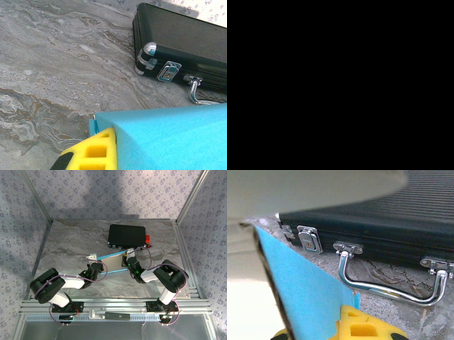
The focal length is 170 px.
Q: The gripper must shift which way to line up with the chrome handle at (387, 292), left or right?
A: right
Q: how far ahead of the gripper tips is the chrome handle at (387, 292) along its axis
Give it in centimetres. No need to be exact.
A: roughly 6 cm
